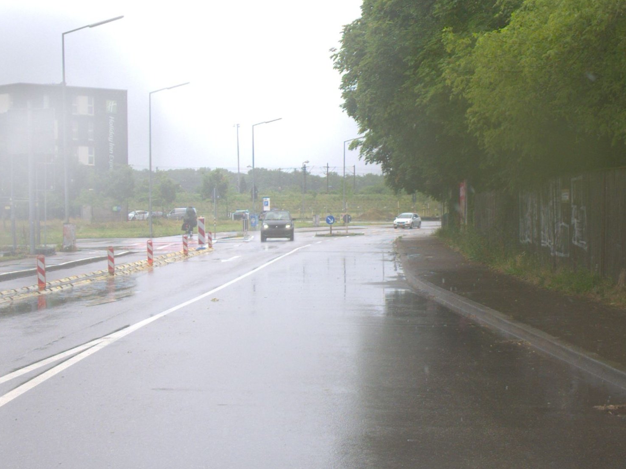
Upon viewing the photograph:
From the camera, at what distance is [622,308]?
20681mm

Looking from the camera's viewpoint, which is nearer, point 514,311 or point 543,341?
point 543,341

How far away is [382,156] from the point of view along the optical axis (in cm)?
7005

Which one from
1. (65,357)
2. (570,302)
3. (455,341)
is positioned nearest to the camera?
(65,357)

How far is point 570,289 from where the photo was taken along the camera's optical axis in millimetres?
24965

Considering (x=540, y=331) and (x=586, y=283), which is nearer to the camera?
(x=540, y=331)

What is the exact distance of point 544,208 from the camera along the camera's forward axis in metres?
32.8

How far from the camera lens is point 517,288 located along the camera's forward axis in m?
25.6

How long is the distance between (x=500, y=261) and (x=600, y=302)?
14.0 m

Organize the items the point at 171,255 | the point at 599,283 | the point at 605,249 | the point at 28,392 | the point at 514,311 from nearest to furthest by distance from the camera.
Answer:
the point at 28,392 < the point at 514,311 < the point at 599,283 < the point at 605,249 < the point at 171,255

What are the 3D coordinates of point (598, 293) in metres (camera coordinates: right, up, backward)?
(4.55, -0.93, -23.37)

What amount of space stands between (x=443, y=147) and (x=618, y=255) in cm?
1127

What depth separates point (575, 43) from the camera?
1527 cm

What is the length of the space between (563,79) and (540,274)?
1262 cm

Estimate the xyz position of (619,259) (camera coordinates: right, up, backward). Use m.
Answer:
(5.04, -0.41, -24.11)

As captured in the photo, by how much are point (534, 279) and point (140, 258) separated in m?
17.3

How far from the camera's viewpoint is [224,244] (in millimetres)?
54861

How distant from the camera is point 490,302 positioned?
22.5 metres

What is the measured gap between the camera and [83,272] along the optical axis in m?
34.4

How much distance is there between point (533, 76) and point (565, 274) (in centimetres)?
1052

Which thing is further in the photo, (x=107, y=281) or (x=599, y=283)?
(x=107, y=281)

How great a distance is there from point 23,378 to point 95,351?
96.1 inches

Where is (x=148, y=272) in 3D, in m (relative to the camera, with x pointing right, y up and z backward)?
(-4.44, -1.02, -39.40)
